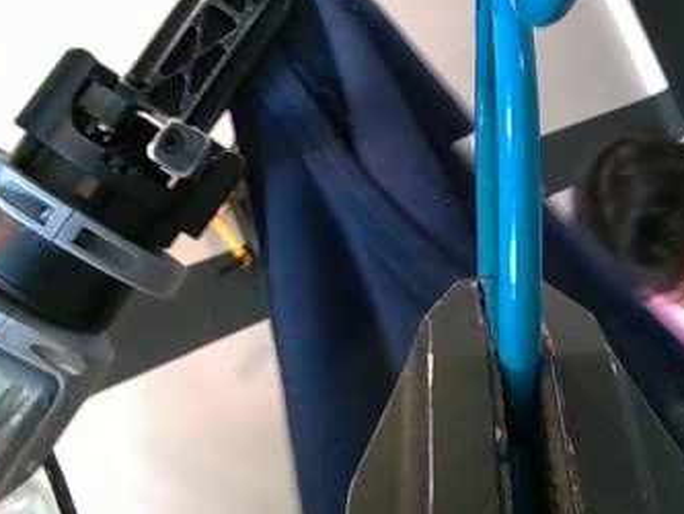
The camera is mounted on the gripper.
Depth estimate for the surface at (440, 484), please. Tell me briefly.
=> Roughly 0.069 m from the viewpoint.
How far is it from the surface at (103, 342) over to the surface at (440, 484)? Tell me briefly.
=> 0.204 m or so.
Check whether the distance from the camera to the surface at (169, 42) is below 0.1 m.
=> no
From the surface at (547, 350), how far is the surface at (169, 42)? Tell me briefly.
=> 0.173 m
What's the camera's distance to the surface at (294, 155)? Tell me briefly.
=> 0.206 m from the camera.
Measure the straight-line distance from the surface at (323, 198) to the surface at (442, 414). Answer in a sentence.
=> I get 0.125 m.
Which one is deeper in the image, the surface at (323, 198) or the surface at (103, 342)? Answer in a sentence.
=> The surface at (103, 342), it's more distant.
